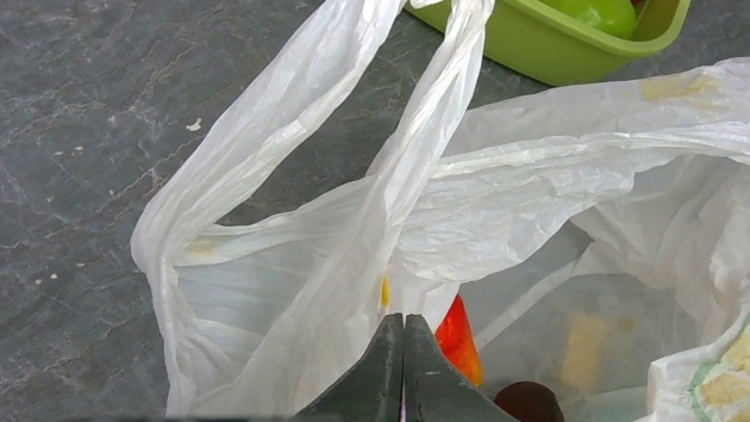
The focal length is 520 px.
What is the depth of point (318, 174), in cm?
33.5
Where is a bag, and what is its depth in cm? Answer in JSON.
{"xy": [742, 267], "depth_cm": 21.9}
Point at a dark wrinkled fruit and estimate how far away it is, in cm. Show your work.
Pixel: (527, 399)
Endpoints: (496, 396), (560, 408)
Size in pixels = √((560 − 496)² + (408 − 396)²) = 65 px
Actual size ≈ 3.7 cm
Distance from the camera = focal length × actual size / size in pixels = 520 × 3.7 / 65 = 29.6 cm
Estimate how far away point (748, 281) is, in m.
0.22
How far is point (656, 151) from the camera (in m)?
0.17
